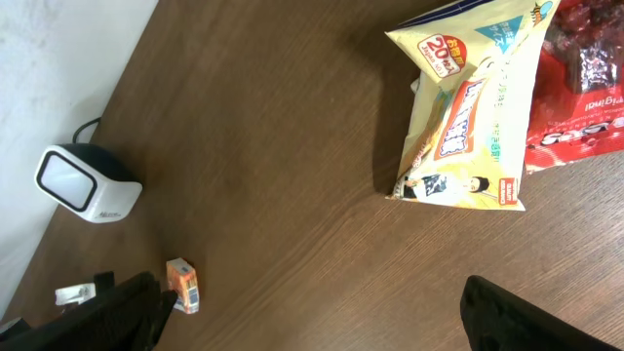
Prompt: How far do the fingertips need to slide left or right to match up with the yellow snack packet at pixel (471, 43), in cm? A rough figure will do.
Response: Should be 12 centimetres right.

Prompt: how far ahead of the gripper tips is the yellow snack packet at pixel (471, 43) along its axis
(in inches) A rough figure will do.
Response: That'd be 7 inches.

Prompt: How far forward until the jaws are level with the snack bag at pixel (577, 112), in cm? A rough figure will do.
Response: About 20 centimetres, forward only.

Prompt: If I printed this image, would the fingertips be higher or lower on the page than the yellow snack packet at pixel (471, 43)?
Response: In the image, the fingertips appear lower than the yellow snack packet at pixel (471, 43).

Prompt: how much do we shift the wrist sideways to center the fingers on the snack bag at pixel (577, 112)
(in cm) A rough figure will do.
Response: Roughly 23 centimetres right for the snack bag at pixel (577, 112).

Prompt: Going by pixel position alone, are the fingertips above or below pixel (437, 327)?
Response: In the photo, the fingertips are above pixel (437, 327).

